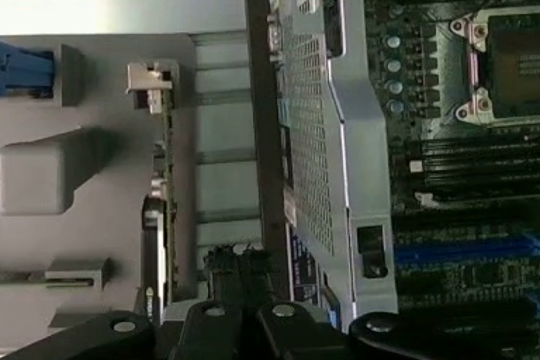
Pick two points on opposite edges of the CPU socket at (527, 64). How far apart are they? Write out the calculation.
Physical size ≈ 7.4 cm
Opposite edges: (524, 7), (531, 123)
Size in pixels = √((531 − 524)² + (123 − 7)²) = 116 px
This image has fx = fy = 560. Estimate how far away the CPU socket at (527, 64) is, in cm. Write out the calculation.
Distance = focal length × physical size ÷ size in pixels = 560 × 7.4 ÷ 116 = 35.7 cm
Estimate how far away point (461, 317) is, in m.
0.36
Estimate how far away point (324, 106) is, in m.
0.23
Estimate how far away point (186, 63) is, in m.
0.37
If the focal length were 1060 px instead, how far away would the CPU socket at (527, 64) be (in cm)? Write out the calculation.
Distance = focal length × physical size ÷ size in pixels = 1060 × 7.4 ÷ 116 = 67.6 cm
